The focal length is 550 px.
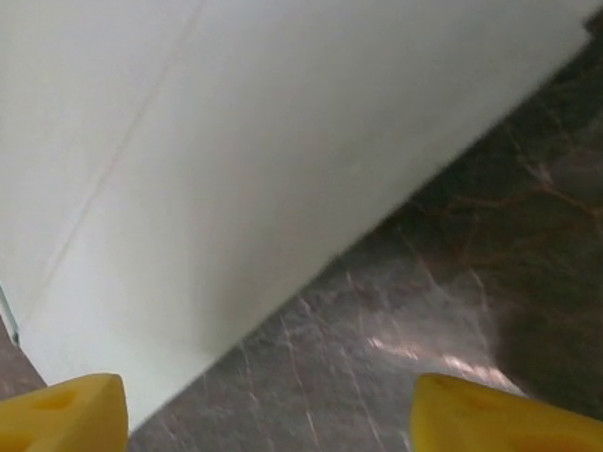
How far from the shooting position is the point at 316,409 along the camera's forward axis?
5.37 inches

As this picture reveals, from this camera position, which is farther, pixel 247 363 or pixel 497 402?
pixel 247 363

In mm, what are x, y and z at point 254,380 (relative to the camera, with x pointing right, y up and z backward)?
(-13, -42, -150)

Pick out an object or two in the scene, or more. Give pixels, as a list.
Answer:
- box (233, 115)

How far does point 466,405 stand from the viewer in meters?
0.08

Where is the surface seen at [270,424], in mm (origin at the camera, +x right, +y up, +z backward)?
(-9, -53, -149)

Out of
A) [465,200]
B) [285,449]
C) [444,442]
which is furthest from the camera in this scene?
[285,449]

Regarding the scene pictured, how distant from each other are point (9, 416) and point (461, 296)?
78 millimetres

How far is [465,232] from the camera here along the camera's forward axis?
0.10m

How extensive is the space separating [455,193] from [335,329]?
0.04 m

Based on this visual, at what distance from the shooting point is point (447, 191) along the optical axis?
104 mm

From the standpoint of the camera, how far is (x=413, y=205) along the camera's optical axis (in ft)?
0.36

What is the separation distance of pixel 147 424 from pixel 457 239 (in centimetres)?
13.9

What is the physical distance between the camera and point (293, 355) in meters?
0.14

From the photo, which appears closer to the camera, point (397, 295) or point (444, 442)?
point (444, 442)

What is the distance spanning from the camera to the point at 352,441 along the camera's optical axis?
0.429ft

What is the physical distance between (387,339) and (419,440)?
1.10 inches

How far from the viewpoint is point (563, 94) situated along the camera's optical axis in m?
0.09
